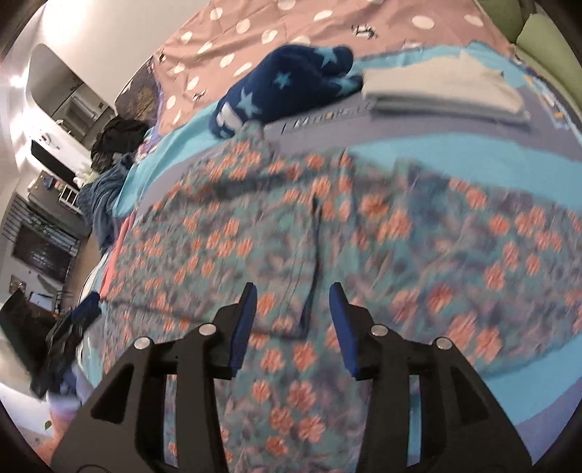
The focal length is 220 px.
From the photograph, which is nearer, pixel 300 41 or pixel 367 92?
pixel 367 92

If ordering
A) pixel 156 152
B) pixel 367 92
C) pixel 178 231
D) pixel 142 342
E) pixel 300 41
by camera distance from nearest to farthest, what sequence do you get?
pixel 142 342 → pixel 367 92 → pixel 178 231 → pixel 300 41 → pixel 156 152

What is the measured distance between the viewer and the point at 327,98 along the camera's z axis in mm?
287

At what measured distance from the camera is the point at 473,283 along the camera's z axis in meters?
0.10

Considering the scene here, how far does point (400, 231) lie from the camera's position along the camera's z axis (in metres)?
0.13

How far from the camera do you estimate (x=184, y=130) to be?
0.57m

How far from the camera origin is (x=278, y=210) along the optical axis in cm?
20.3

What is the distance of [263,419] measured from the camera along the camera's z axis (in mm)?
120

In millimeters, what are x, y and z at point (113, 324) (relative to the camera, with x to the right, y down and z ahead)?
(-308, 163, 269)

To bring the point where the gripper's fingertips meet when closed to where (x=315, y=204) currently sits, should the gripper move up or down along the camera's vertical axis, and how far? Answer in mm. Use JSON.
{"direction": "up", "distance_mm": 59}

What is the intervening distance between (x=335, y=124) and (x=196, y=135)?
49.0cm

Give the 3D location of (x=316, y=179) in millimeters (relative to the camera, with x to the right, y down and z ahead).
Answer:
(23, -47, 197)

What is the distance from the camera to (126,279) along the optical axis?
0.30 metres

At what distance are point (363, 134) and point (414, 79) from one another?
11.4 centimetres

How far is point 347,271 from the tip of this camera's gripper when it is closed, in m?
0.04

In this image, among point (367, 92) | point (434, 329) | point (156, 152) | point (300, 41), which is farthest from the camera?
point (156, 152)

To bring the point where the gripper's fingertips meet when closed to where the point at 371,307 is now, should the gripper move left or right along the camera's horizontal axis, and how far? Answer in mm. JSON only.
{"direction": "right", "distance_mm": 49}

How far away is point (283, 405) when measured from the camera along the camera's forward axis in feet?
0.40

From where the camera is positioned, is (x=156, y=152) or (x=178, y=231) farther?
(x=156, y=152)

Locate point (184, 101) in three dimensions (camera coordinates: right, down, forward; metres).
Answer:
(-0.465, -0.563, 0.771)

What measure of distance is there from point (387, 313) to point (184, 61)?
3.909 feet

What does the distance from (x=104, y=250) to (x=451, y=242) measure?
1.28 m

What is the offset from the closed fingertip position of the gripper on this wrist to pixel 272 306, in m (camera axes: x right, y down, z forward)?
(-0.015, 0.021, 0.034)

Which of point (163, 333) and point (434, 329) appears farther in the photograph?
point (163, 333)

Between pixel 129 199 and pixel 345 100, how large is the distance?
882mm

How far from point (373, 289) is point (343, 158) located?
0.12m

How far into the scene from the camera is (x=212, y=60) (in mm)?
692
